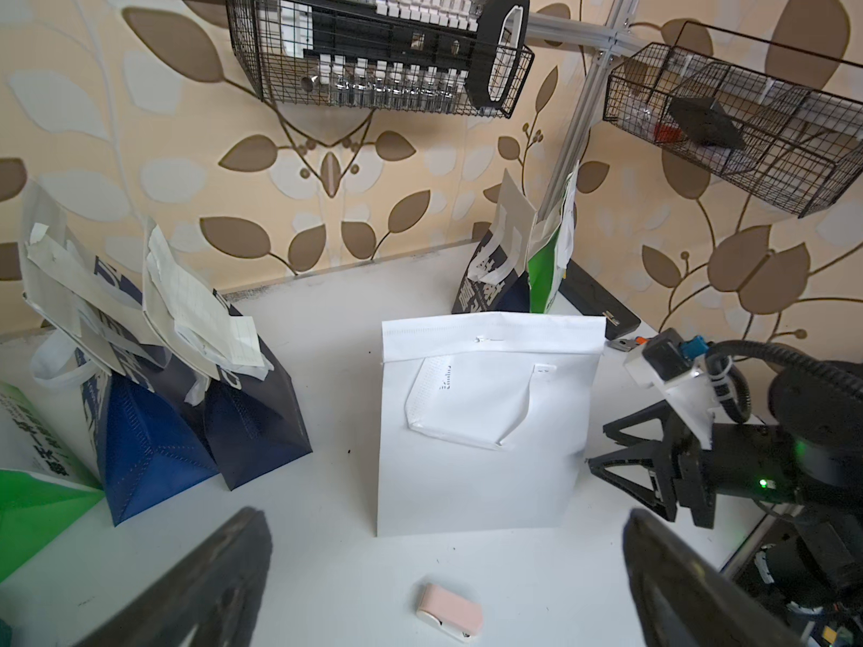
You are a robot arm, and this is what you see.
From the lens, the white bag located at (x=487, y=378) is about 36.8 cm away.
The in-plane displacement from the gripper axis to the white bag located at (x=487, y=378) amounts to 4.3 cm right and 12.6 cm down.
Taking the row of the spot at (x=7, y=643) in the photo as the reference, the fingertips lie above it.
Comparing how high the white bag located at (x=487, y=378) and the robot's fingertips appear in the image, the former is higher.
